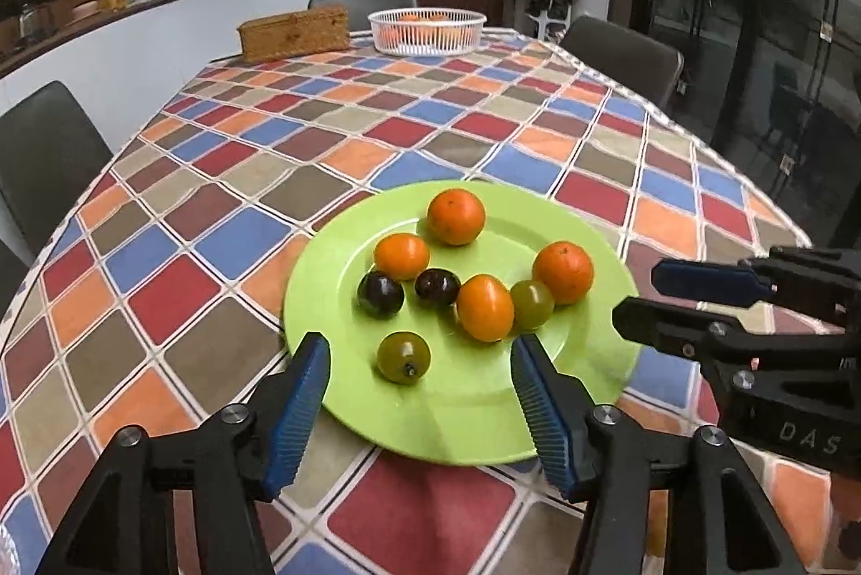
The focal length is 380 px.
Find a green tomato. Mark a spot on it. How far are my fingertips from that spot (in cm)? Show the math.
Where the fingertips would meet: at (419, 342), depth ≈ 13.1 cm
Green tomato: at (533, 301), depth ≈ 20.8 cm
Ahead = object depth - fingertip depth = 20.8 - 13.1 = 7.7 cm
Right of the fingertips ≈ 6.4 cm
Down from the fingertips ≈ -0.1 cm
Distance = √(ahead² + right² + down²) = √(7.7² + 6.4² + (-0.1)²) = 10.0 cm
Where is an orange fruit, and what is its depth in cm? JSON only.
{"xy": [561, 265], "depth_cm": 21.8}
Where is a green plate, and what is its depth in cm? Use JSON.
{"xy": [464, 417], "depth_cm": 17.2}
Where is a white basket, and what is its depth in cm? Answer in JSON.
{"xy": [454, 34], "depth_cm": 72.3}
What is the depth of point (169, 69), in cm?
138.4
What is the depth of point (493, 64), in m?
0.679
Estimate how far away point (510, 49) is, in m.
0.794
